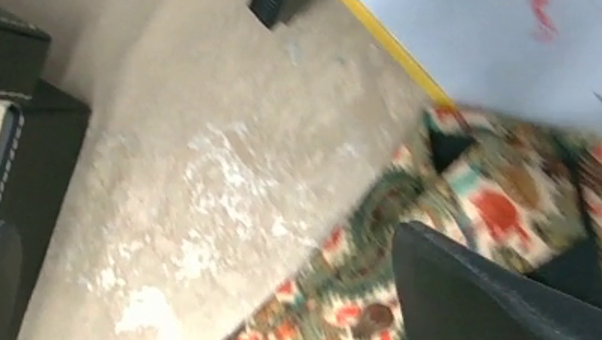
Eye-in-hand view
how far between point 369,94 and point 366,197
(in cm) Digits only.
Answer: 3.7
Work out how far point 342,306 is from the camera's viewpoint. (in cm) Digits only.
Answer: 24.0
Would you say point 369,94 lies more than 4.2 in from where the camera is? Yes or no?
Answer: Yes.
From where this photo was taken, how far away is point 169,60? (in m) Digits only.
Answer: 0.268
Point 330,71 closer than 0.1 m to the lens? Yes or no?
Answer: No.
